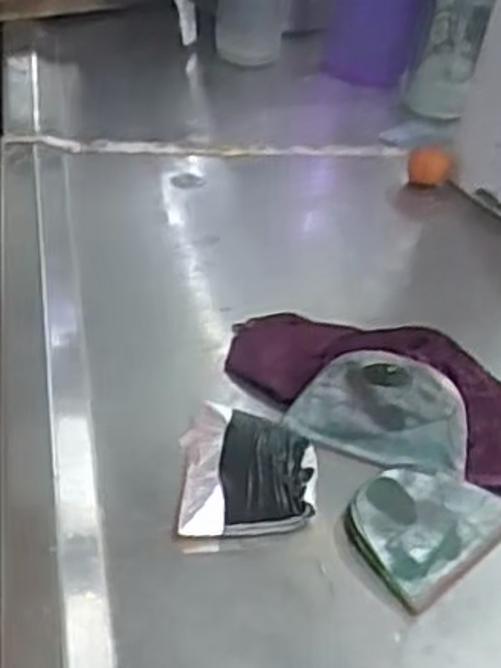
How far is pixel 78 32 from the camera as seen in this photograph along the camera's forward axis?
863mm

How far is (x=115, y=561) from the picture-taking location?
40.0 centimetres

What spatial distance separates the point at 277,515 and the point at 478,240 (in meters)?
0.337

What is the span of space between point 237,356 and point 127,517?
137 mm

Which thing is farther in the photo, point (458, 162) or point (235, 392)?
point (458, 162)

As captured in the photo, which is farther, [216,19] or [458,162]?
[216,19]

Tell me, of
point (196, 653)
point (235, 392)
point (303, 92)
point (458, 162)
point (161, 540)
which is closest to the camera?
point (196, 653)

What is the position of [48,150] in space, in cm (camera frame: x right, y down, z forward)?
(-14.2, -12.6, 68.2)

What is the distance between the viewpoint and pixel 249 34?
0.827 metres

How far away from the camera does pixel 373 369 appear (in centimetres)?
49.0

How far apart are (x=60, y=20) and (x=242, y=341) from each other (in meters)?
0.447

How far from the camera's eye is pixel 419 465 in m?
0.461

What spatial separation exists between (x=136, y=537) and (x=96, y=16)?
58.9cm

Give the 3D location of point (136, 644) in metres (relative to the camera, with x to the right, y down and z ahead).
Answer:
(-0.044, 0.122, 0.365)

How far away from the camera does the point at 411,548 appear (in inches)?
16.46

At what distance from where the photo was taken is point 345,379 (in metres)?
0.487

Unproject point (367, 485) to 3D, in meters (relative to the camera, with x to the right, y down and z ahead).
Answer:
(0.054, 0.070, 0.446)

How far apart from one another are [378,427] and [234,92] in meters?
0.414

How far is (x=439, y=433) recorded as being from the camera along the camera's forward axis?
1.546ft

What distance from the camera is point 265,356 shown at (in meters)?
0.521

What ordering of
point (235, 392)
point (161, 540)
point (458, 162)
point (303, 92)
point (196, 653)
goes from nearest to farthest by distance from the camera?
1. point (196, 653)
2. point (161, 540)
3. point (235, 392)
4. point (458, 162)
5. point (303, 92)

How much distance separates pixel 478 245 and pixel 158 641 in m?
0.421

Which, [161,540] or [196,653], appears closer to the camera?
[196,653]
